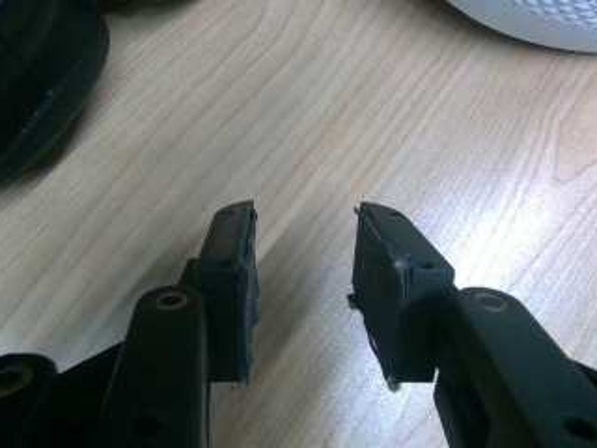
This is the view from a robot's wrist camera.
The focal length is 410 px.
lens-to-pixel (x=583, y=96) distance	0.167 m.
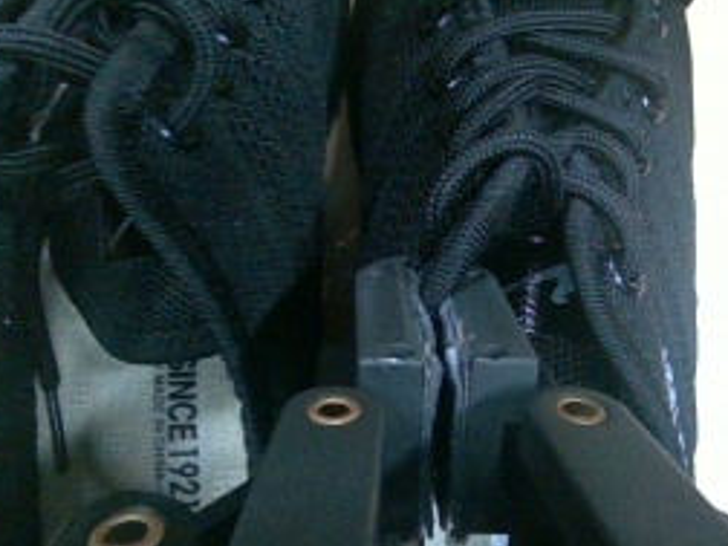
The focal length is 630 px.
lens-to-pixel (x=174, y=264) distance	0.101 m.
